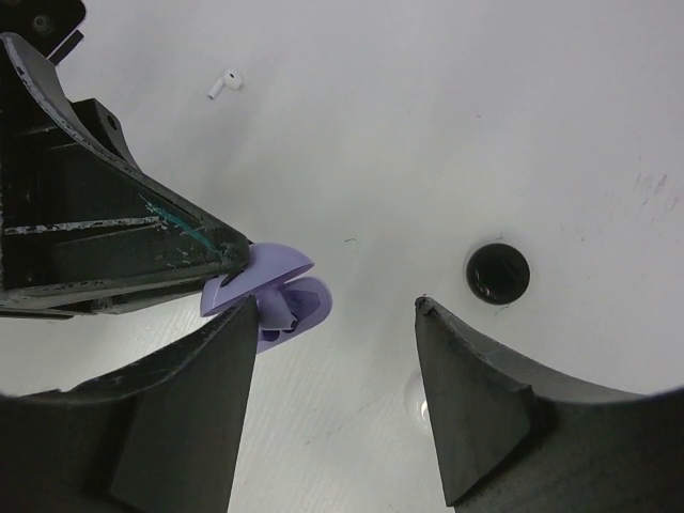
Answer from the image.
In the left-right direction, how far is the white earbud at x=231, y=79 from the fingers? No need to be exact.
Left: 9 centimetres

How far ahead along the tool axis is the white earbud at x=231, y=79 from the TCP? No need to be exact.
Approx. 25 centimetres

